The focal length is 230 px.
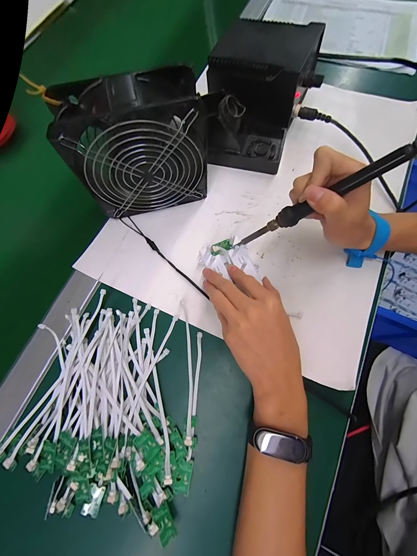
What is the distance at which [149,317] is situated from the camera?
0.970 feet

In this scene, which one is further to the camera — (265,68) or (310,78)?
(310,78)

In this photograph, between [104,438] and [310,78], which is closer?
[104,438]

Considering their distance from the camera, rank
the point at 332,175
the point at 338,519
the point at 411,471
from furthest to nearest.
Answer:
the point at 338,519 → the point at 411,471 → the point at 332,175

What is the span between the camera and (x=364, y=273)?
30.1cm

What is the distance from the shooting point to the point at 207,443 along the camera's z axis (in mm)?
257

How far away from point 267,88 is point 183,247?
0.851 ft

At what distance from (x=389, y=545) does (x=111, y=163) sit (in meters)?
0.56

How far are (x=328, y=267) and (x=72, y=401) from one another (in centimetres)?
36.5

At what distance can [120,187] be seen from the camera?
280 mm

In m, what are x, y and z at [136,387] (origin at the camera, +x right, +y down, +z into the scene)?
(-0.083, 0.126, 0.263)

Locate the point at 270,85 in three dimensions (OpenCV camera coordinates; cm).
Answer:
(8.8, -27.3, 32.3)

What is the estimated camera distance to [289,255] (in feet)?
1.04

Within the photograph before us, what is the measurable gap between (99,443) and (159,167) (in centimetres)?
30.7

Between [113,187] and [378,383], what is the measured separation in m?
0.52

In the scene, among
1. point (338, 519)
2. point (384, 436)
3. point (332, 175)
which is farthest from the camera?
point (338, 519)

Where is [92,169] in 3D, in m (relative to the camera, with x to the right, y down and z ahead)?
(-0.126, -0.117, 0.245)

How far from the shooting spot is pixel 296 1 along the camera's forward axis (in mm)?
474

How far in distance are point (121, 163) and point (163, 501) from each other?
1.174 feet

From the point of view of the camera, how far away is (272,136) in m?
0.37

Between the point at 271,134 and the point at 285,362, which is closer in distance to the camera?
the point at 285,362

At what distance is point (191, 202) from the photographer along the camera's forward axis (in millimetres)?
350

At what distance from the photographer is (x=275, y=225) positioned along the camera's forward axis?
0.865ft
